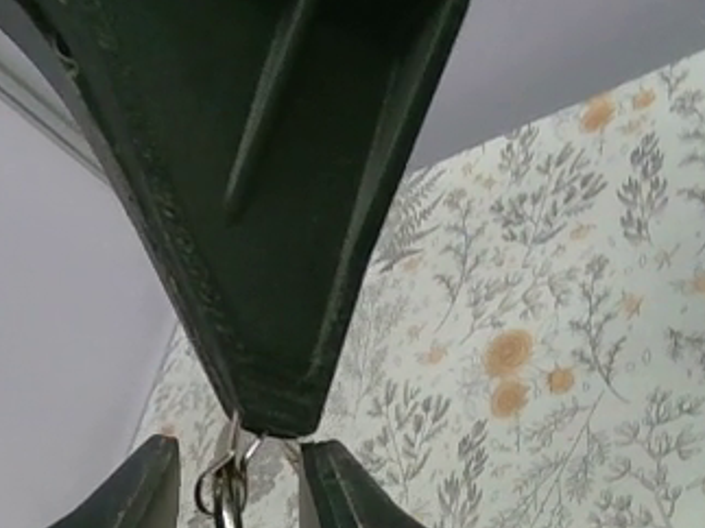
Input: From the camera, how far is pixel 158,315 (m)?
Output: I'd say 1.013m.
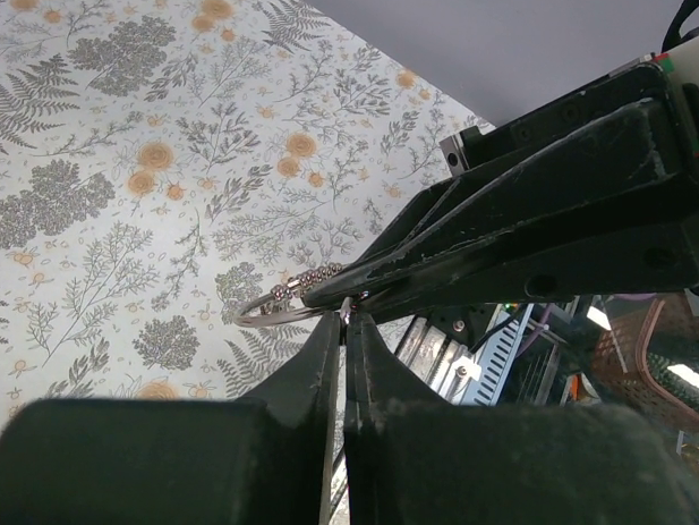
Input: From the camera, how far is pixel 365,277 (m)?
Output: I'd say 0.154m.
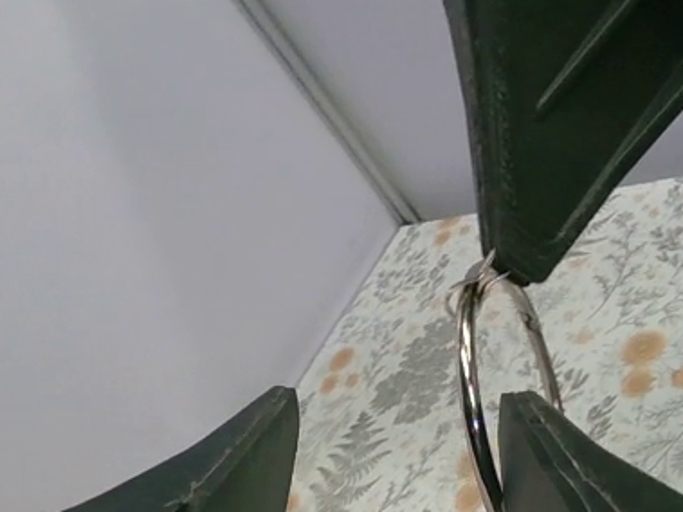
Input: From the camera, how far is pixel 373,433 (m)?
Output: I'd say 0.744m.
